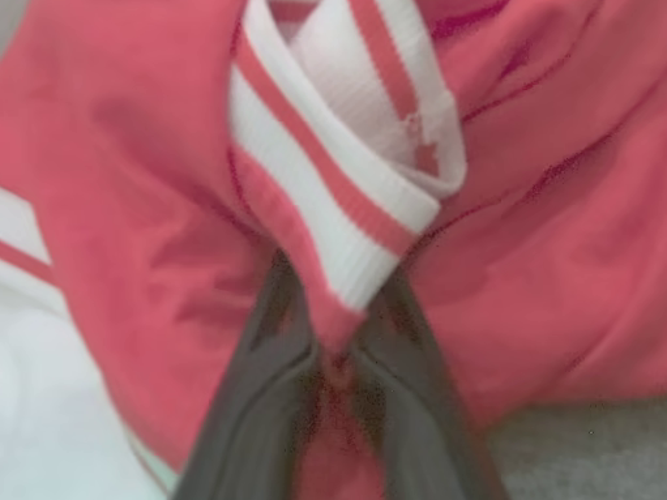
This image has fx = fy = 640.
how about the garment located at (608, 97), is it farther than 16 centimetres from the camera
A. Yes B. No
B
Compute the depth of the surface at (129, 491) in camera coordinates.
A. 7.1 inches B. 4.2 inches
B
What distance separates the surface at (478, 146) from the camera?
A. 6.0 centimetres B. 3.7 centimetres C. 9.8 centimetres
C
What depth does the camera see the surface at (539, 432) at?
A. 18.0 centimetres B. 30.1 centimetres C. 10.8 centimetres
C
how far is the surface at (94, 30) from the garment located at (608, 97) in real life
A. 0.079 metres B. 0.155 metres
A
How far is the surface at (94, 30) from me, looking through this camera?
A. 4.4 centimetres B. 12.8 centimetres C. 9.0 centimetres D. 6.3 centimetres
C
